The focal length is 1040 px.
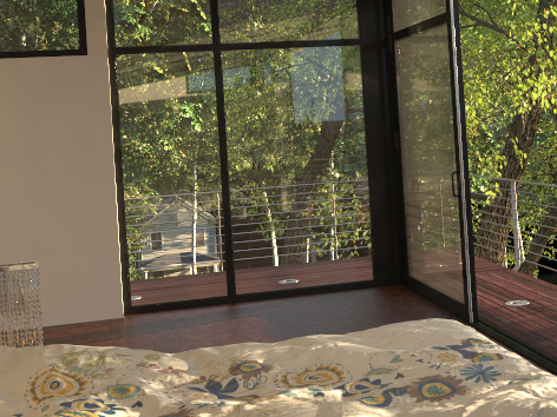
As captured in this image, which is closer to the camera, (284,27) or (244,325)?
(244,325)

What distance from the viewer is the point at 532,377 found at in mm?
3057

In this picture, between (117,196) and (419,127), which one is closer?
(419,127)

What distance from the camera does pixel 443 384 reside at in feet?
10.1

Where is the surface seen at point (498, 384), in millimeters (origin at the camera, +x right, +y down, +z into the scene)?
(634, 514, 3025)

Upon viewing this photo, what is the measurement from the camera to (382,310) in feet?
24.8

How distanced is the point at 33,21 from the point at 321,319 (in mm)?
3097

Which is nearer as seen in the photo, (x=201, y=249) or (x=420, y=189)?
(x=420, y=189)

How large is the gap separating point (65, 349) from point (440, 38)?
13.4 feet

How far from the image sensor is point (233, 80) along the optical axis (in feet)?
27.4

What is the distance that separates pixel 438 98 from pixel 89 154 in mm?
2712

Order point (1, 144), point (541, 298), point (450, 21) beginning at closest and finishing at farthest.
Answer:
point (450, 21) < point (541, 298) < point (1, 144)

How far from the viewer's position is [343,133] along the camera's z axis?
8.49 metres

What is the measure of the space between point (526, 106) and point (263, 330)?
13.4ft

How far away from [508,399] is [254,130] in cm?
583

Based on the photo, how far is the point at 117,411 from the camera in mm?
3067

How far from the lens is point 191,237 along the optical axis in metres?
8.40

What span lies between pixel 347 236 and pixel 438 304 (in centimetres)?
130

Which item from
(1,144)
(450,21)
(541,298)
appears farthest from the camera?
(1,144)

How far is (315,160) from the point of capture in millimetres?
8478

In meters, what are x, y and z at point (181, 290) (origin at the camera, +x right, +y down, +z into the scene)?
(-0.73, 0.62, 8.42)

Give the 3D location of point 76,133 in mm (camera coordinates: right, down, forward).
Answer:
(-1474, -570, 8137)

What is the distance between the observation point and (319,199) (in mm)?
8509
